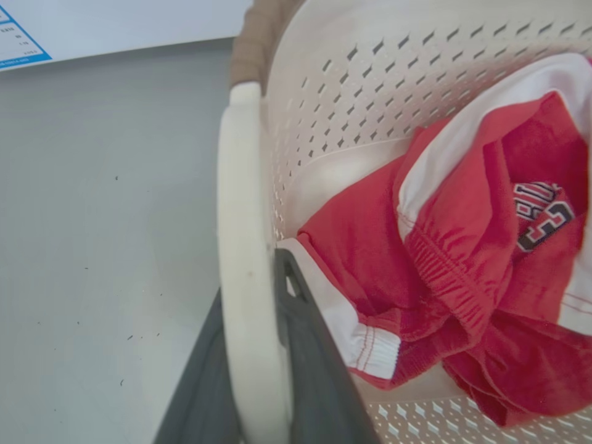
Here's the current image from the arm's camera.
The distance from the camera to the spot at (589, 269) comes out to 0.161 meters.
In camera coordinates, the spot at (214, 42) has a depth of 0.233 meters.
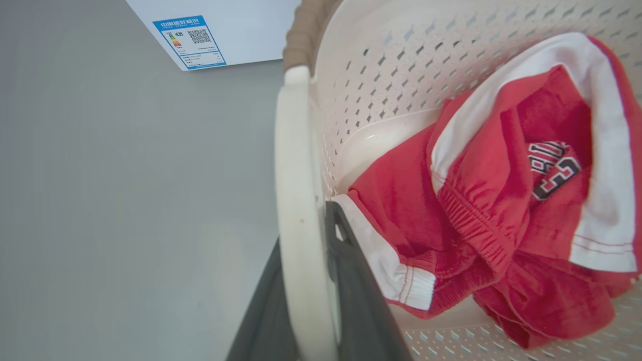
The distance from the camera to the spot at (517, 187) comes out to 0.147 meters.
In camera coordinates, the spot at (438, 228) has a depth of 0.165 meters.
